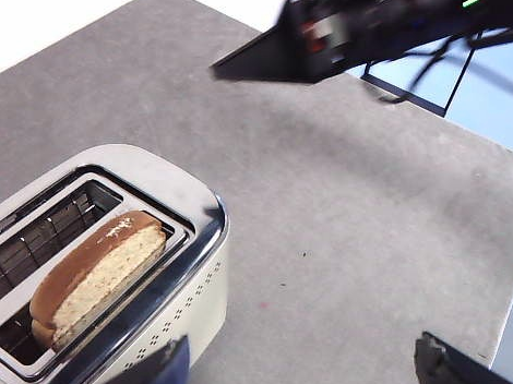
1. To get to the bread in this view, which way must the toaster slide, left or right?
A: right B: left
A
2. Vertically in the frame, which direction is the toaster from the bread: down or up?
A: down B: up
A
